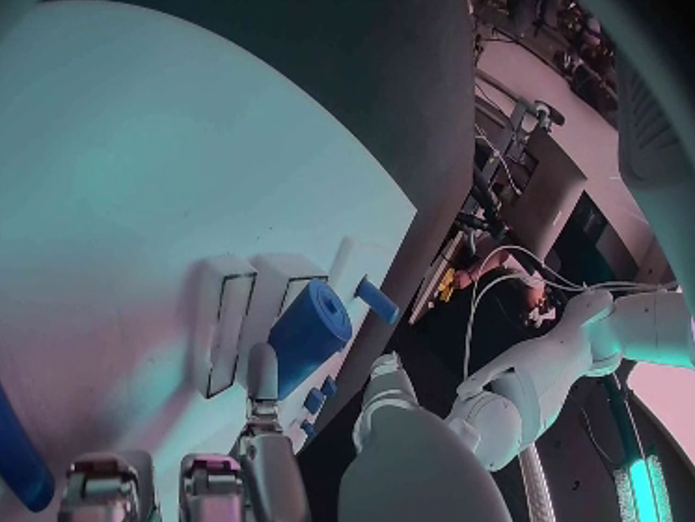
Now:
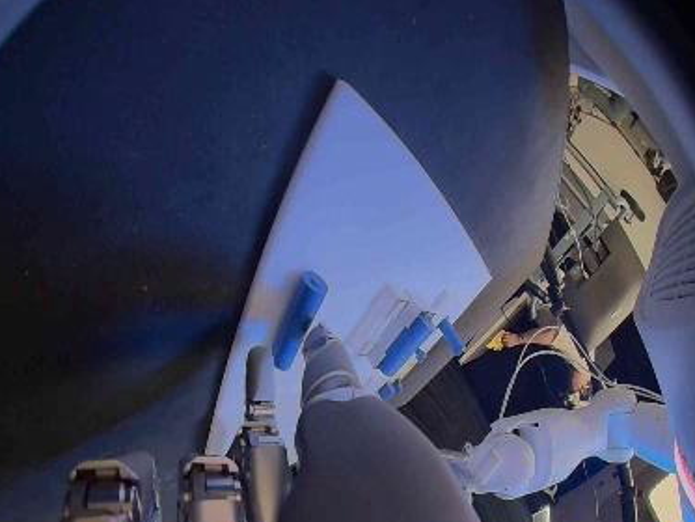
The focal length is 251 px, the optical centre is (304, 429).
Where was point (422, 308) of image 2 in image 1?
[290, 274]
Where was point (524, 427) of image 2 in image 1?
[497, 379]
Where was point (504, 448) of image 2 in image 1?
[479, 416]
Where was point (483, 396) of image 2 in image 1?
[444, 352]
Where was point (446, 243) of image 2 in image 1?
[304, 150]
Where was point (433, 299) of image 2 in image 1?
[332, 258]
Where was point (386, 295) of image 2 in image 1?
[205, 281]
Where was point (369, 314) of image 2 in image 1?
[196, 325]
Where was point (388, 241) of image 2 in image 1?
[133, 183]
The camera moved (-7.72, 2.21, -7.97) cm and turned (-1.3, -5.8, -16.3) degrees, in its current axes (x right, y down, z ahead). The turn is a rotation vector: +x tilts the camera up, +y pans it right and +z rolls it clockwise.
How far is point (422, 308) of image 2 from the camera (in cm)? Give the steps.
Same point in image 1: (290, 274)
Lens distortion: too large to triangulate
Depth by eye: about 18.8 cm
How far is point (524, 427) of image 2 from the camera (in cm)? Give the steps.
Same point in image 1: (497, 379)
Lens distortion: too large to triangulate
Depth by eye: about 33.0 cm
